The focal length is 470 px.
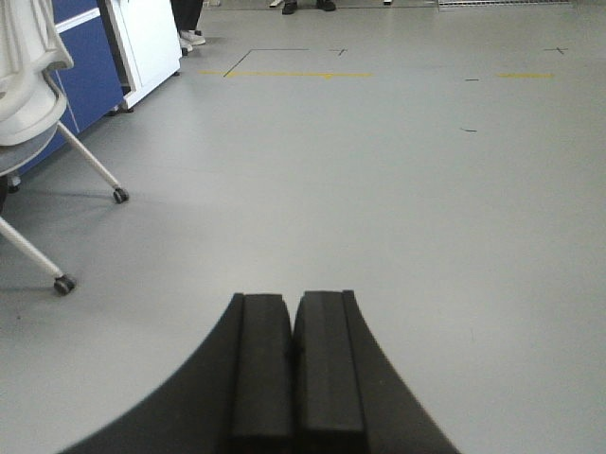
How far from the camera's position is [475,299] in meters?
1.281

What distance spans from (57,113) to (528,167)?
5.491 feet

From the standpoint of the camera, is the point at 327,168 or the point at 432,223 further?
the point at 327,168

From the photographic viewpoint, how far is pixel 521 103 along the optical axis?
88.88 inches

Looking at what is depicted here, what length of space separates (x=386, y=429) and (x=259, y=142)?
2110 millimetres

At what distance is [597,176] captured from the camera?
1.708m

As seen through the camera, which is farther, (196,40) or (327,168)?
(196,40)

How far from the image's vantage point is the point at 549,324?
3.911 ft

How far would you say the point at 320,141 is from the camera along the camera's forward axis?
2.117m

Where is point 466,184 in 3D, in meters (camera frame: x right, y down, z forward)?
(0.648, -0.075, 1.736)

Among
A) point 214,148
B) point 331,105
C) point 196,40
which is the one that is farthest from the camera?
point 196,40

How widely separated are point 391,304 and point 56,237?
1191mm

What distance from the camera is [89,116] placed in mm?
2263

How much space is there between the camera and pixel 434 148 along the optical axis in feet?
6.500

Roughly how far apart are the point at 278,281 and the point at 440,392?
0.540 metres

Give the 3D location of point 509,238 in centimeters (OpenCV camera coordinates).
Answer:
(68.4, 10.6, 147.0)

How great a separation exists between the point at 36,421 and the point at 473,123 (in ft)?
6.468

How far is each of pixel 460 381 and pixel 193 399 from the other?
1.139m

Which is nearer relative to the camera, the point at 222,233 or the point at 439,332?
the point at 439,332

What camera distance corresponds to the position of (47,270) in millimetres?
1391

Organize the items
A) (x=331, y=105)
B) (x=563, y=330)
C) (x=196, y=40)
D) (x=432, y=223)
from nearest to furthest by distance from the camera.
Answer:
(x=563, y=330)
(x=432, y=223)
(x=331, y=105)
(x=196, y=40)

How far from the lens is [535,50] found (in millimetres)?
2855

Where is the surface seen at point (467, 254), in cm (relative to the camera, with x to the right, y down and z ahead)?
(53.6, 15.2, 142.7)
